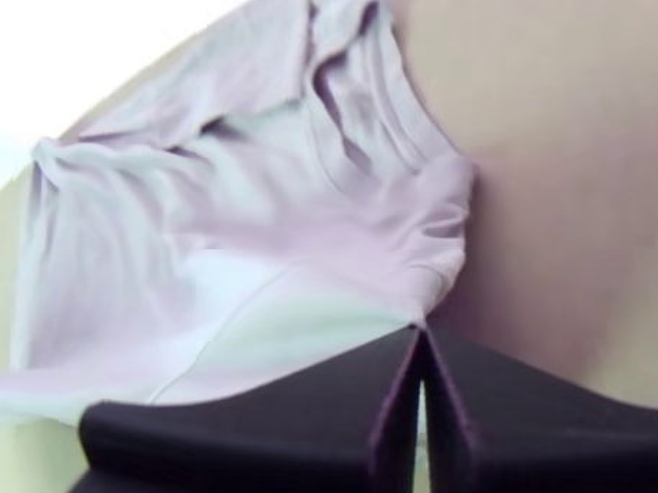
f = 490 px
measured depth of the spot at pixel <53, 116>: 636 mm.
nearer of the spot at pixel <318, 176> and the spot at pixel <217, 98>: The spot at pixel <318, 176>.
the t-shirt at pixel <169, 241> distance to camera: 383 mm.
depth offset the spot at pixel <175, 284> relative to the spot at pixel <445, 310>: 113 mm.
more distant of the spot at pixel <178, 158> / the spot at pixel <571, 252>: The spot at pixel <178, 158>.
